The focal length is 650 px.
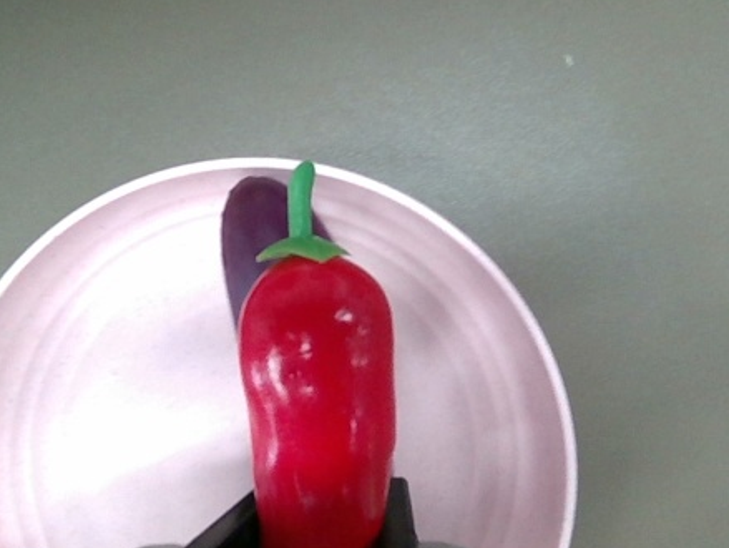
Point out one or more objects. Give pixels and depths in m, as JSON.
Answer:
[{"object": "red chili pepper", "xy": [318, 414], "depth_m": 0.125}, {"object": "pink plate", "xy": [77, 414], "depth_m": 0.212}]

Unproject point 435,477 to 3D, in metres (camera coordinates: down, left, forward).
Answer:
(0.068, -0.024, 0.217)

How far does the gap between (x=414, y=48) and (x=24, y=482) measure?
19.4 cm

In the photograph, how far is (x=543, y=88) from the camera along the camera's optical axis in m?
0.222

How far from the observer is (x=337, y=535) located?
0.125m

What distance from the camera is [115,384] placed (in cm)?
21.3

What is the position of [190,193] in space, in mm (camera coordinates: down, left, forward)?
(-25, 55, 201)

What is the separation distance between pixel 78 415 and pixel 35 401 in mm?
14

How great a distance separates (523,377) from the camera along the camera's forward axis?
0.204 meters

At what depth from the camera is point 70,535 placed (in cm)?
21.1

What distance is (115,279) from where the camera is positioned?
20.9 cm

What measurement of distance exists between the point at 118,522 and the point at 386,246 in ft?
0.418

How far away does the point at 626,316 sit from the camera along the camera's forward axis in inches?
8.80

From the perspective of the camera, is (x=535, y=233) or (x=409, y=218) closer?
(x=409, y=218)

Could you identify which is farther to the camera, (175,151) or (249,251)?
(175,151)

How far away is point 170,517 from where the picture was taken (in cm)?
21.4

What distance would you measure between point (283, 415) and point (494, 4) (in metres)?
0.166
